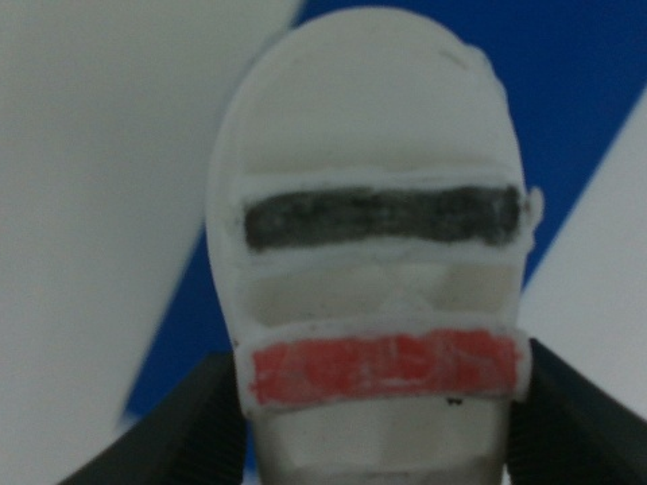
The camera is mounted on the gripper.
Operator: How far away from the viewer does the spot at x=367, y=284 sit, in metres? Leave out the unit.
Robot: 0.09
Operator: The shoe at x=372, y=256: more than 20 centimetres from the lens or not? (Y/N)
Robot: N.
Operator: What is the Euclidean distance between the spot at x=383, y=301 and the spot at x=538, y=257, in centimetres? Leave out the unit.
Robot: 13
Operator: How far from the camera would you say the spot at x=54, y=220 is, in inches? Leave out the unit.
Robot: 8
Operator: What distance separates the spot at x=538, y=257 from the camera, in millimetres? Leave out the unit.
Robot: 205
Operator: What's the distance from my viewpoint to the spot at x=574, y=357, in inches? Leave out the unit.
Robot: 8
